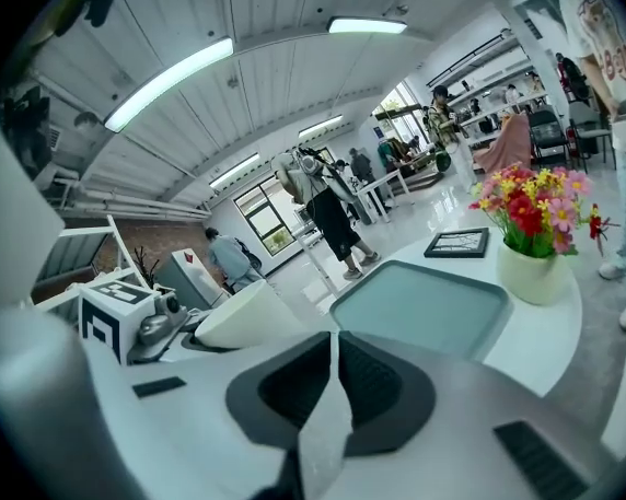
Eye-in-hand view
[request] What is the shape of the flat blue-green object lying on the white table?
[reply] Rectangular with rounded corners
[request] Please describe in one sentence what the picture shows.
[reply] The picture shows a wide-angle view of a bright indoor room, with a gripper in the foreground, a white table holding a tray and a pot of colourful flowers, and several people in the background.
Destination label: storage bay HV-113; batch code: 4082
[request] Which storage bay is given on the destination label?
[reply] The storage bay given on the destination label is HV-113.
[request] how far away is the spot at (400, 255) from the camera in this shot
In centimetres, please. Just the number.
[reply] 47
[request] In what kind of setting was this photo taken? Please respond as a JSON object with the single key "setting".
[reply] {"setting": "indoor workspace"}
